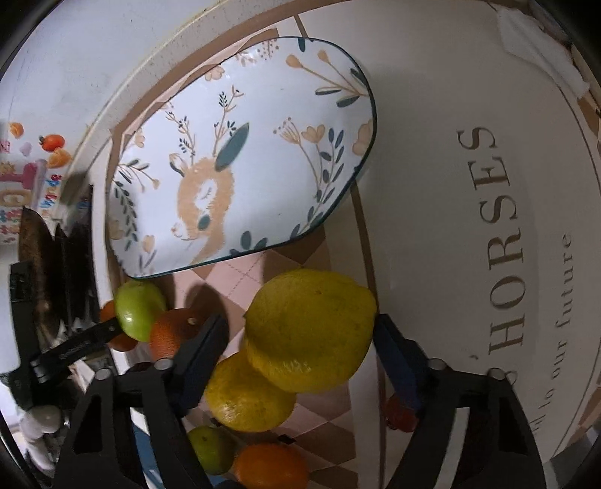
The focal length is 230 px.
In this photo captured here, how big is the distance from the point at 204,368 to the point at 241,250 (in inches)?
2.60

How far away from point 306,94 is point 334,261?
0.360ft

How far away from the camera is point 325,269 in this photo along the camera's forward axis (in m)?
0.137

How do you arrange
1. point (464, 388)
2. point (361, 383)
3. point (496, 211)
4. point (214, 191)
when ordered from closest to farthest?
point (464, 388) < point (496, 211) < point (361, 383) < point (214, 191)

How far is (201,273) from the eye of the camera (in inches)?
6.86

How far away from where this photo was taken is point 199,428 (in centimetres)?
17.0

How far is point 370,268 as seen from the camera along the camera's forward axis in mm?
127

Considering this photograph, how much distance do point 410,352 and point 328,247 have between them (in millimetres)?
77

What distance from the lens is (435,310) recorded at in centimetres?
11.3

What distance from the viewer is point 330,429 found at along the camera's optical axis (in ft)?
0.458

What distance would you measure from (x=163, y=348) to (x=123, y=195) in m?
0.182

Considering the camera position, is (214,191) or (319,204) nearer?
(319,204)

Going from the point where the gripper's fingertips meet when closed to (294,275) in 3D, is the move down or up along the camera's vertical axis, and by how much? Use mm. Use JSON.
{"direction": "up", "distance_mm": 27}

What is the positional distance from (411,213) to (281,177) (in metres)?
0.079

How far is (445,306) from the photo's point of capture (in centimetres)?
11.1

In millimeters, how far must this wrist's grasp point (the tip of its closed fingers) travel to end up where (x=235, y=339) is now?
67

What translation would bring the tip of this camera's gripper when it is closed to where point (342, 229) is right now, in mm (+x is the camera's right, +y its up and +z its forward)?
(24, 51, 3)

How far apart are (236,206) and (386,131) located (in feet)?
0.353

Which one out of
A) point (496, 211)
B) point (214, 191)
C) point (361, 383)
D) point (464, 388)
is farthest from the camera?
point (214, 191)

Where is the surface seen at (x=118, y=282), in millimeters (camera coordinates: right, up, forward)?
(-240, -36, 239)

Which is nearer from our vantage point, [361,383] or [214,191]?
[361,383]

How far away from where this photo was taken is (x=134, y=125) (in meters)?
0.224

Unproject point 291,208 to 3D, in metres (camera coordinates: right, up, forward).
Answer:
(-0.004, 0.026, 0.128)

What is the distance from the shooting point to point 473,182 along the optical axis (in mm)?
101

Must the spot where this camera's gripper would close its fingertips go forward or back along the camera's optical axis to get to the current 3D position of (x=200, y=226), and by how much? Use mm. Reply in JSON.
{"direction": "forward", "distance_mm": 32}

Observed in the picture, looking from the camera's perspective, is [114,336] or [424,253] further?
[114,336]

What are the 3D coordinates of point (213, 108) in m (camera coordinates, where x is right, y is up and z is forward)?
(-0.071, 0.121, 0.155)
